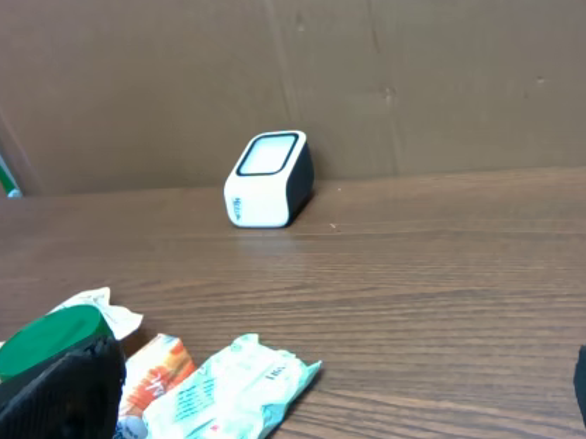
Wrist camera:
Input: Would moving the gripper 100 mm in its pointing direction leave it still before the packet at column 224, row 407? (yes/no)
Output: Yes
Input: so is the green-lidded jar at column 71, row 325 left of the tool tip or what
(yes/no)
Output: Yes
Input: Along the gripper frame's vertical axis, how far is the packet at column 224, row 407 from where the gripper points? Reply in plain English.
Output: The gripper's vertical error to the packet at column 224, row 407, expressed in its own frame, is 183 mm down.
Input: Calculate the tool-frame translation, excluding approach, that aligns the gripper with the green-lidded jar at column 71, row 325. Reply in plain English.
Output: The sideways and vertical offset from the gripper's axis to the green-lidded jar at column 71, row 325 is 200 mm left and 142 mm down.
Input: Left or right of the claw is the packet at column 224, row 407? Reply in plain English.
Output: In this image, the packet at column 224, row 407 sits on the gripper's left.
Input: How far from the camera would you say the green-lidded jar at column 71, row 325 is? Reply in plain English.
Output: Relative to the camera, the green-lidded jar at column 71, row 325 sits at a depth of 312 mm.
